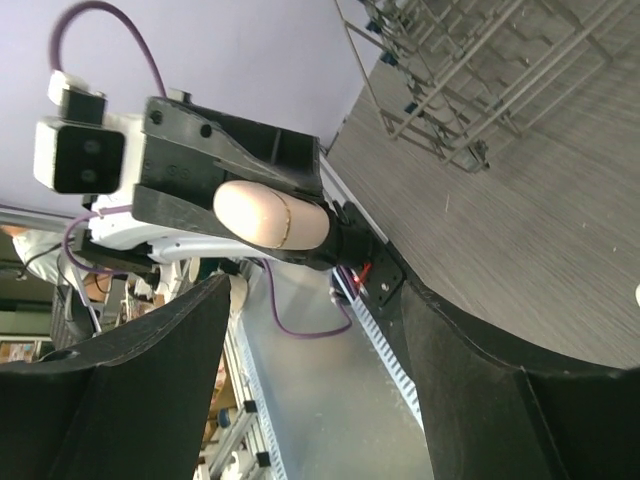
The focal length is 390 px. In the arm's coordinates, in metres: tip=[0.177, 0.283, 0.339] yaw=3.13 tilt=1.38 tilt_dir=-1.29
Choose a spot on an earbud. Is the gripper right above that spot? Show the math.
Earbud: at (270, 219)
Going straight down, the gripper lands at: (635, 339)
Error right in the picture ≈ -0.009 m
Error up in the picture ≈ 0.027 m
Picture right, in the arm's axes = (cos(yaw), sin(yaw)) = (cos(3.13), sin(3.13)) = (-1.000, 0.012)
Picture up, in the arm's axes = (-sin(yaw), cos(yaw)) = (-0.012, -1.000)
Move = error right · picture right + error up · picture up = -0.009 · (-1.000, 0.012) + 0.027 · (-0.012, -1.000) = (0.009, -0.027) m
Goal = tip + move = (0.177, 0.283) + (0.009, -0.027) = (0.186, 0.256) m
Length of the move = √(0.009² + (-0.027)²) = 0.028 m
Lined up (within 0.02 m)? 0.028 ≥ 0.02, so no
